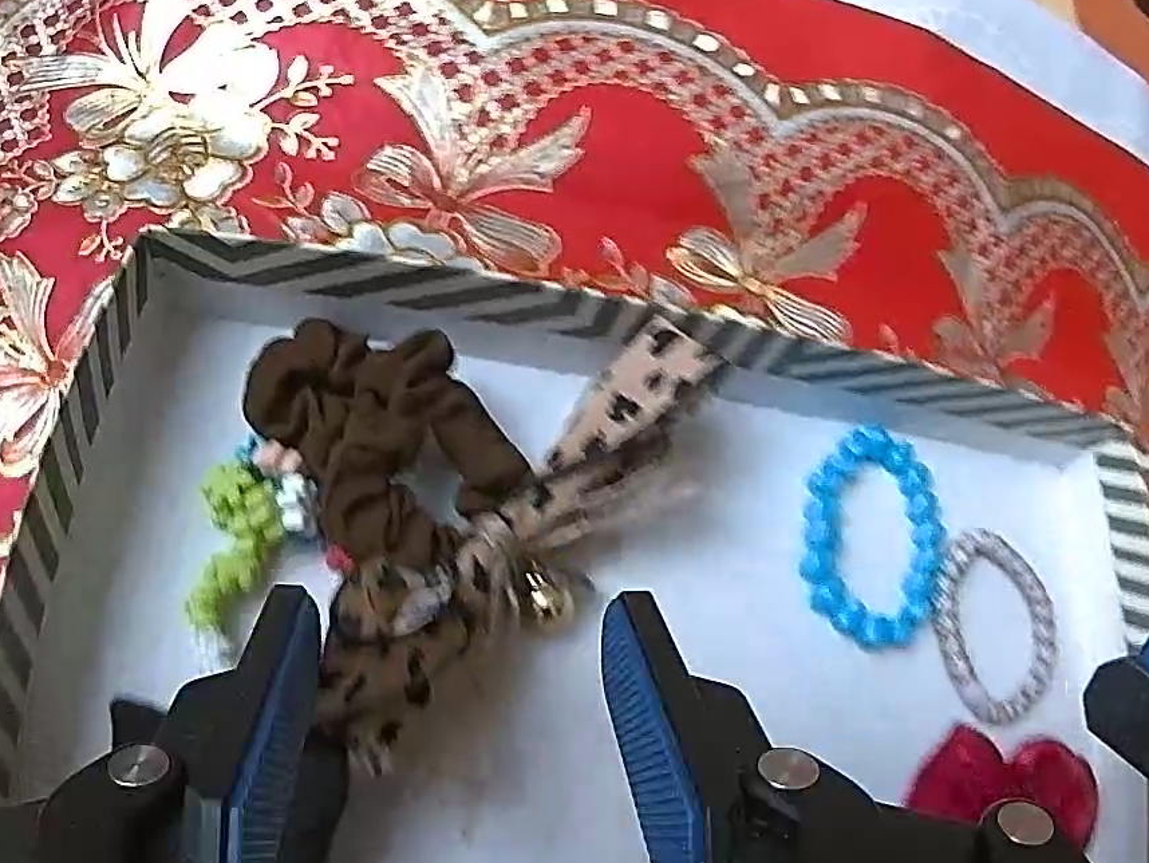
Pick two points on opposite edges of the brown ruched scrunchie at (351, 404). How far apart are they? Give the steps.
Actual size: about 4.3 cm
Edges: (315, 480), (460, 383)
Size in the image = sqrt((460 - 315)^2 + (480 - 383)^2) = 174 px
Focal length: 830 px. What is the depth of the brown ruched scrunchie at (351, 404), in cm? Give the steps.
Depth = focal length * actual size / size in the image = 830 * 4.3 / 174 = 20.5 cm
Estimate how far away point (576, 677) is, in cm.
19.9
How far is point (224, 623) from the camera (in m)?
0.18
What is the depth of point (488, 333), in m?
0.22
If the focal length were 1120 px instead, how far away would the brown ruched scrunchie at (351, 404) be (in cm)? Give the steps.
Depth = focal length * actual size / size in the image = 1120 * 4.3 / 174 = 27.7 cm
